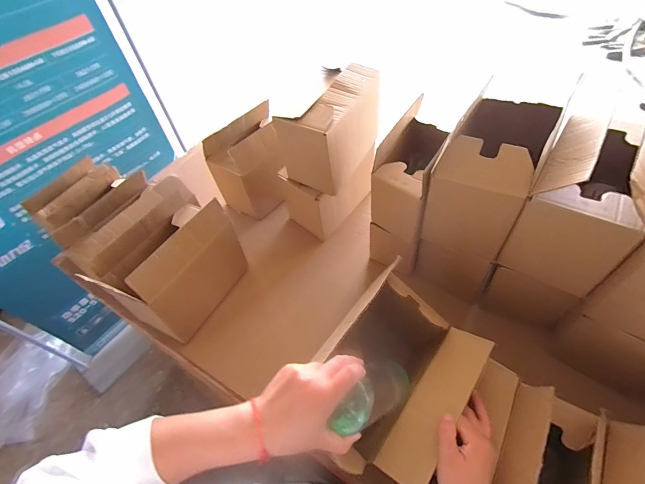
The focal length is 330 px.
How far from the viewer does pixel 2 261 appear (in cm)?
104.3

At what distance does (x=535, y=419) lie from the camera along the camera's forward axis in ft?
1.33

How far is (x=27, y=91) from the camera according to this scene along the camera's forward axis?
0.92m

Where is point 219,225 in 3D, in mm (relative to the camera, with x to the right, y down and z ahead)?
(-209, -35, 664)

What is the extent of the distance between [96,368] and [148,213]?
1195mm

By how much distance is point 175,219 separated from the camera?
693mm

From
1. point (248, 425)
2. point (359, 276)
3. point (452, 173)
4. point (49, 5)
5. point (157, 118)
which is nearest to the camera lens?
point (248, 425)

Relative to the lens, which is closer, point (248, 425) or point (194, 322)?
point (248, 425)

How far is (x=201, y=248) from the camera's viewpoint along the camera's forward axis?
2.091 feet

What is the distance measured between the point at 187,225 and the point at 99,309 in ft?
3.59

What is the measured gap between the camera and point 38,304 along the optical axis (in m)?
1.20

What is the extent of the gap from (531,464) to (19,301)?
4.980ft

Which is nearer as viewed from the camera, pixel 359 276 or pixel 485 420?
pixel 485 420

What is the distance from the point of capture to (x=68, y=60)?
3.169ft

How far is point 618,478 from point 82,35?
4.930 ft

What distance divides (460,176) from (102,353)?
167.0cm

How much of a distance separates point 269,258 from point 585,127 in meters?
0.64

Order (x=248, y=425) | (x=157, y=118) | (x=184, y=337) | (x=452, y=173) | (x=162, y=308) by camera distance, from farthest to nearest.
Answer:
(x=157, y=118) > (x=184, y=337) > (x=162, y=308) > (x=452, y=173) > (x=248, y=425)

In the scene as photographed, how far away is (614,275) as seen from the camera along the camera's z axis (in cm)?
43.8

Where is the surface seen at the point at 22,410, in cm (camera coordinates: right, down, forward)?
(-121.9, 68.4, 132.4)

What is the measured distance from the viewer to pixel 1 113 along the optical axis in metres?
0.89

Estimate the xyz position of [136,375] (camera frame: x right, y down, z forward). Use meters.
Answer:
(-0.823, 0.591, 1.443)

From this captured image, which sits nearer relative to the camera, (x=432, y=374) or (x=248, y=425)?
(x=248, y=425)
